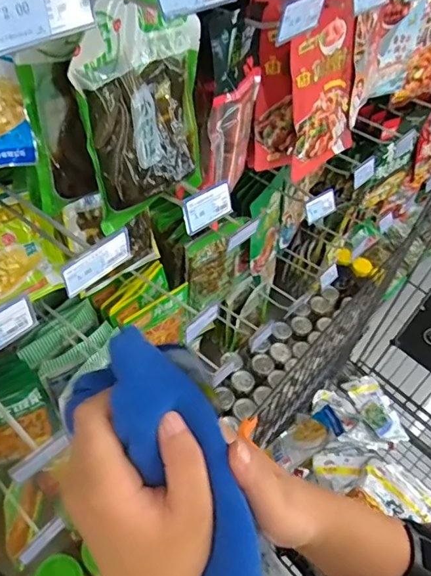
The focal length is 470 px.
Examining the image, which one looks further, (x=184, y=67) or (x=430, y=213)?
(x=430, y=213)

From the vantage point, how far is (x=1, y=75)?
450 millimetres

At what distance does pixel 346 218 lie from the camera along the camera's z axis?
60.76 inches

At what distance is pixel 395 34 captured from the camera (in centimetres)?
81.4

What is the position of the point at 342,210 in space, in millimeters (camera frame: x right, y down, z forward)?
(392, -240, 1444)

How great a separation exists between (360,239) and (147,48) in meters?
1.36

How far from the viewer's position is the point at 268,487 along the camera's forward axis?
0.25 meters

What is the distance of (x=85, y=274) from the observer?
0.47 m

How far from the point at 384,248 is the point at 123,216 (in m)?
1.43

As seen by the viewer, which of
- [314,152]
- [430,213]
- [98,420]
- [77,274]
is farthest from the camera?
[430,213]

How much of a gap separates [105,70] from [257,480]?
0.38m

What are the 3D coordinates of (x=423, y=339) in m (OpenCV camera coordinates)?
(0.467, 0.116, 1.052)

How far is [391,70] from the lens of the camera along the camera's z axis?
0.86 meters

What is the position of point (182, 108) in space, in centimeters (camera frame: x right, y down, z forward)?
(-3.8, -20.5, 52.9)

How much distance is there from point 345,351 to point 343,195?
47.1cm

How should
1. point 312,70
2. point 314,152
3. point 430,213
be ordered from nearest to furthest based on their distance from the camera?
point 312,70
point 314,152
point 430,213

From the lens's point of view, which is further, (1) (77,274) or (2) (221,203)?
(2) (221,203)

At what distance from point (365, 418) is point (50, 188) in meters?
0.85

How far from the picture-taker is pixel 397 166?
1282 millimetres

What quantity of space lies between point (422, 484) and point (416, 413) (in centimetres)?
17.2

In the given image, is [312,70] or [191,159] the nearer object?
[191,159]

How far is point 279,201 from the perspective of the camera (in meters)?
1.01

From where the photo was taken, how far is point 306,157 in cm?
71.9
